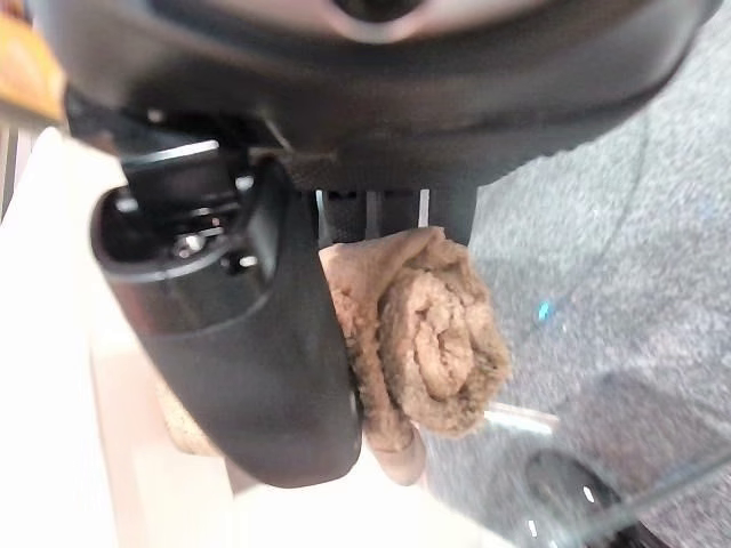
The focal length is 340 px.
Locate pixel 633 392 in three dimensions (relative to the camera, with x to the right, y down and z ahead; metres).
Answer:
(0.308, 0.124, 0.395)

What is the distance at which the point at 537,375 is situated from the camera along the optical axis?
0.441 m

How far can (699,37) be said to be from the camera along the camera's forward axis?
385 mm

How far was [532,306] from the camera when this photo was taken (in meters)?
0.454

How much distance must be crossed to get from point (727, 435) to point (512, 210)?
1.113 feet

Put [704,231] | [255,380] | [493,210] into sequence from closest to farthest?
1. [255,380]
2. [704,231]
3. [493,210]

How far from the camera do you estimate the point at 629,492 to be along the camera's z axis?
38.6cm

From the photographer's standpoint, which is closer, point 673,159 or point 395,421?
point 395,421

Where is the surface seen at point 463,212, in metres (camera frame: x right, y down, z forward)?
(0.030, -0.022, 0.105)

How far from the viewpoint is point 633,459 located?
388 millimetres

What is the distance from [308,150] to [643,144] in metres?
0.513

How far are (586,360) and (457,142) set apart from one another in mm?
456

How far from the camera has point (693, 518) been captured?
365mm

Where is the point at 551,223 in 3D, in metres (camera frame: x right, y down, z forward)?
(0.247, -0.080, 0.456)

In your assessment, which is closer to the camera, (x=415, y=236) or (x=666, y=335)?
(x=415, y=236)

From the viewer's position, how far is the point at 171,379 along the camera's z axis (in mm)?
65

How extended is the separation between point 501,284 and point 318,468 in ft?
1.456

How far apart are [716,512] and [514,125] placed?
1.777ft

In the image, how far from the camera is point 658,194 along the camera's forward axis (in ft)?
1.324

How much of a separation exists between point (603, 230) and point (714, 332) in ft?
0.511

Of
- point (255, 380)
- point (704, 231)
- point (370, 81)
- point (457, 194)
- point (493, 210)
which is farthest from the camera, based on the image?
point (493, 210)

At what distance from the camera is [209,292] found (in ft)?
0.181

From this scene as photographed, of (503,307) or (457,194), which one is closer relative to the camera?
(457,194)
